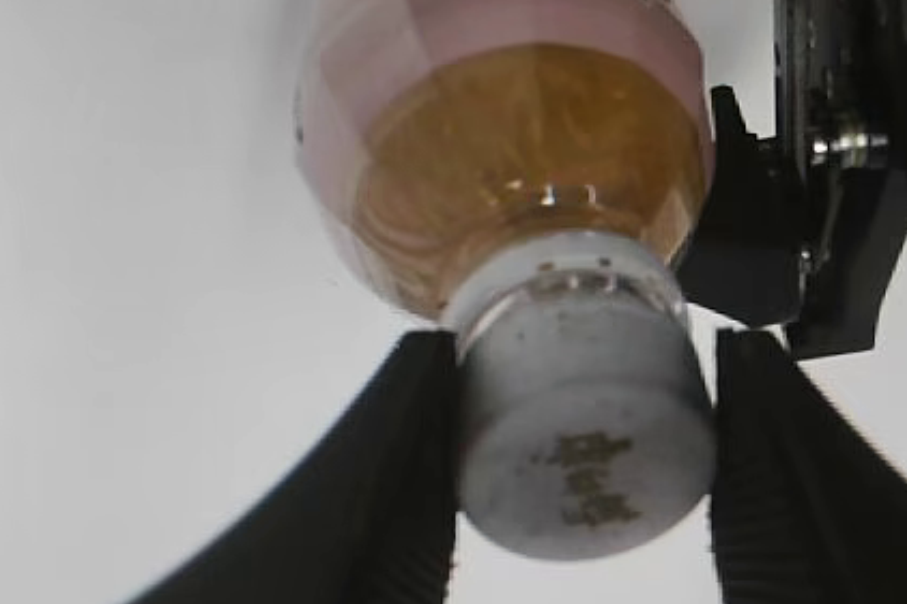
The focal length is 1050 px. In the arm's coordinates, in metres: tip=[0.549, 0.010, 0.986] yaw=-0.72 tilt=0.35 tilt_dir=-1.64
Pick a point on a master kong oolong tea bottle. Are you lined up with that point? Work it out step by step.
Master kong oolong tea bottle: pixel (499, 162)
Where the gripper would land: (590, 418)
Offset right in the picture ≈ -0.005 m
Offset up in the picture ≈ 0.016 m
Picture right, in the arm's axes = (cos(yaw), sin(yaw)) = (cos(-0.72), sin(-0.72)) = (0.752, -0.659)
Picture up, in the arm's axes = (-sin(yaw), cos(yaw)) = (0.659, 0.752)
Move = offset right * picture right + offset up * picture up = -0.005 * (0.752, -0.659) + 0.016 * (0.659, 0.752) = (0.007, 0.015) m
Target = tip + move = (0.549, 0.010) + (0.007, 0.015) = (0.556, 0.025) m
Length of the move = sqrt(0.007^2 + 0.015^2) = 0.017 m
Lined up (within 0.02 m)? 0.017 < 0.02, so yes
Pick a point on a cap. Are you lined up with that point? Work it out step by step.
Cap: pixel (585, 441)
Where the gripper would land: (590, 418)
Offset right in the picture ≈ -0.003 m
Offset up in the picture ≈ 0.011 m, after correcting for the viewing angle (in raw pixels, the point is below the landing spot)
Picture right, in the arm's axes = (cos(yaw), sin(yaw)) = (cos(-0.72), sin(-0.72)) = (0.752, -0.659)
Picture up, in the arm's axes = (-sin(yaw), cos(yaw)) = (0.659, 0.752)
Move = offset right * picture right + offset up * picture up = -0.003 * (0.752, -0.659) + 0.011 * (0.659, 0.752) = (0.005, 0.010) m
Target = tip + move = (0.549, 0.010) + (0.005, 0.010) = (0.554, 0.020) m
Length of the move = sqrt(0.005^2 + 0.010^2) = 0.011 m
Lined up (within 0.02 m)? 0.011 < 0.02, so yes
